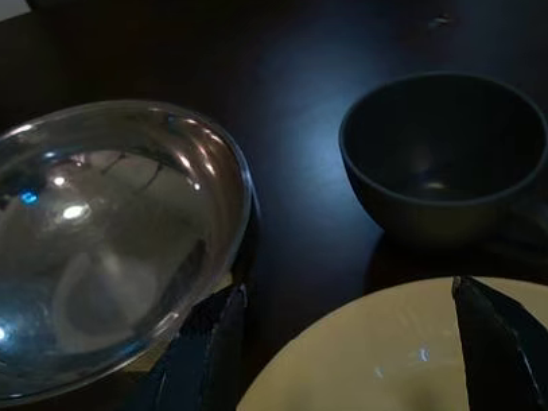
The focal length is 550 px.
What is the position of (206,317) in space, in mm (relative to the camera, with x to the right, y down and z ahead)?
(-11, 19, 92)

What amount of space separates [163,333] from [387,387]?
0.095 metres

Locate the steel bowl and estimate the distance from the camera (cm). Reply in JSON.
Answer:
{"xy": [59, 247], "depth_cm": 27.9}

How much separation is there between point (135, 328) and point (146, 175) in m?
0.078

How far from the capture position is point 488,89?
266 millimetres

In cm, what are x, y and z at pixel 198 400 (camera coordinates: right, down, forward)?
(-1.0, 2.6, 7.3)

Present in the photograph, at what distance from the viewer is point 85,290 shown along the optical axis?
10.50 inches

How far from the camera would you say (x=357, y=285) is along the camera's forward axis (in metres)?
0.260

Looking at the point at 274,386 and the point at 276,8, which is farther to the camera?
the point at 276,8

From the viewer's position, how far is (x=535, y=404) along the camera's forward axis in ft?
0.231

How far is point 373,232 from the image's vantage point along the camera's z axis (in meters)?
0.281

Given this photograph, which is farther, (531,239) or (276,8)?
(276,8)

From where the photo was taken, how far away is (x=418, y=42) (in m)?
0.404

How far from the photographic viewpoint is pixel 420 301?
0.235 meters

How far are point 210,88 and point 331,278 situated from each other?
20.0 centimetres

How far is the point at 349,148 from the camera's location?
0.845ft

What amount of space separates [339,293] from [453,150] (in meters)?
0.100
